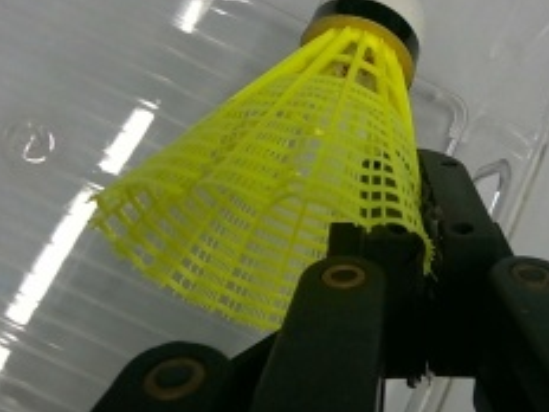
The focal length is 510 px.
<question>Where along the depth axis is the surface at <17, 140>, counting from the camera (metres)?</question>
<answer>0.175 m</answer>
<question>what is distance of the surface at <517, 136> to the camera
[metres]</question>
<answer>0.168 m</answer>
<question>What's the depth of the surface at <84, 209> in this frame (metres)?</question>
<answer>0.173 m</answer>
<question>how far apart the surface at <517, 136> and the surface at <259, 20>
[metres]</question>
<answer>0.098 m</answer>
<question>For this image, determine the depth of the surface at <259, 20>. [metres]</question>
<answer>0.174 m</answer>
